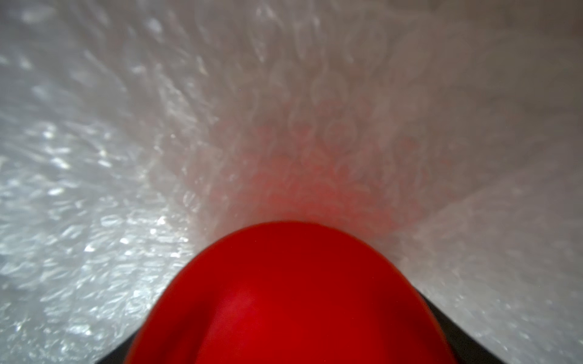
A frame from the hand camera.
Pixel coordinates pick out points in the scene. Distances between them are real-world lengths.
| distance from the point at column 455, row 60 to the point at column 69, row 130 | 12.9 centimeters |
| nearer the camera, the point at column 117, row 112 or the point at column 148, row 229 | the point at column 117, row 112 |
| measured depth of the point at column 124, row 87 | 6.5 centimeters |
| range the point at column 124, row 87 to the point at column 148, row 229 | 5.6 centimeters |
